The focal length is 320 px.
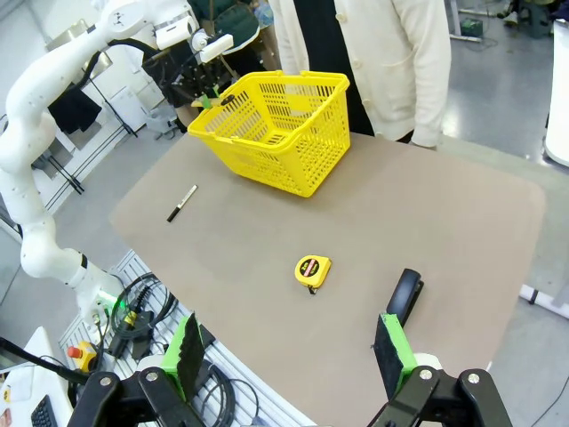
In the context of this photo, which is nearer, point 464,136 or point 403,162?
point 403,162

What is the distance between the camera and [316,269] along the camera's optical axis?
22.79 inches

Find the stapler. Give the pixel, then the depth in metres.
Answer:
[404,296], 0.450 metres

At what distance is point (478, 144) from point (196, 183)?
1.629 m

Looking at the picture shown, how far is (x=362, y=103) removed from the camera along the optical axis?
2.356 ft

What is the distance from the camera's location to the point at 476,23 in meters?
2.156

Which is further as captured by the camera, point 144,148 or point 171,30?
point 144,148

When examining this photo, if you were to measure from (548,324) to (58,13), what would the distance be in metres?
5.021

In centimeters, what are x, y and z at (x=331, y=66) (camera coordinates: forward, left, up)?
(71.5, -12.7, 38.1)

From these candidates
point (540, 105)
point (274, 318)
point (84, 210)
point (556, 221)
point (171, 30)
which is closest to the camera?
point (171, 30)

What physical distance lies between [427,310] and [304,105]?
1.842ft

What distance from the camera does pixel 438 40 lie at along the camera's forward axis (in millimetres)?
505

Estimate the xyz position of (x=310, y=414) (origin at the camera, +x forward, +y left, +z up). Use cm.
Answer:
(46.4, -5.2, -30.9)

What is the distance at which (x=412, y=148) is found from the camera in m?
0.684

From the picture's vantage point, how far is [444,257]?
51.0 cm

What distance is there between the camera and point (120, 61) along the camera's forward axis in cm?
345.1

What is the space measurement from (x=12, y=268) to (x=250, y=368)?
4209 mm

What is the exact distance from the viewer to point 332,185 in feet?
2.431
